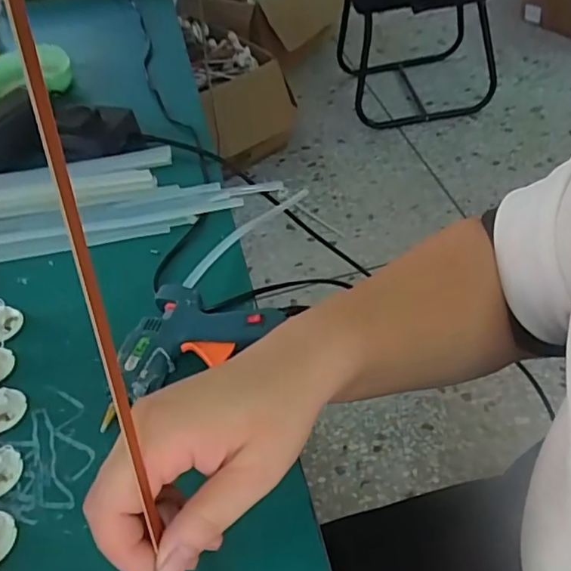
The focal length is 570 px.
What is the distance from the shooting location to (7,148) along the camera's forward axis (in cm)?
68.5

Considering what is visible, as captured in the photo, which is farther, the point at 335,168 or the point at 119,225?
the point at 335,168

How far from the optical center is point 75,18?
2.861 ft

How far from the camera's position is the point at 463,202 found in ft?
5.46

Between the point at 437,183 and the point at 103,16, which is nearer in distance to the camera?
the point at 103,16

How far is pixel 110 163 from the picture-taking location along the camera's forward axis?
24.79 inches

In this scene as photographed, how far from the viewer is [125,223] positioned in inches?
22.78

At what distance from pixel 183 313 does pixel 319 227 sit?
49.42 inches

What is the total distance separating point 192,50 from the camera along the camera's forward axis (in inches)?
69.57

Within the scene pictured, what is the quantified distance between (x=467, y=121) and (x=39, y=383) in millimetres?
1805

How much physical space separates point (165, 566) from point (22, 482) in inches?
8.43

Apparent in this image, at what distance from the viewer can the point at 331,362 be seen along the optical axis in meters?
0.28

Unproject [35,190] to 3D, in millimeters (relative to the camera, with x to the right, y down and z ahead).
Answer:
(-250, -90, 607)

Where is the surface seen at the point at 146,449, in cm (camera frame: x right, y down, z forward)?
(-5.5, 6.7, 22.4)

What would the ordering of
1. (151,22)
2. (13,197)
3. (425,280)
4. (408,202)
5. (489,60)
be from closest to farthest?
1. (425,280)
2. (13,197)
3. (151,22)
4. (408,202)
5. (489,60)

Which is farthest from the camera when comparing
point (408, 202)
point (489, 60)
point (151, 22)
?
point (489, 60)

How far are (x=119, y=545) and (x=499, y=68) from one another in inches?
86.18

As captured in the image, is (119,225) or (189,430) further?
(119,225)

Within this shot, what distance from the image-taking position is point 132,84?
0.81 metres

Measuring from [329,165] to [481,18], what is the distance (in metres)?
0.67

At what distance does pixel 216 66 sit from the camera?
5.630 ft

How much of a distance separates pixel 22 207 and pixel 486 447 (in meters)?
0.95

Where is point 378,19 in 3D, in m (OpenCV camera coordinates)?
(0.316, -0.863, 1.999)
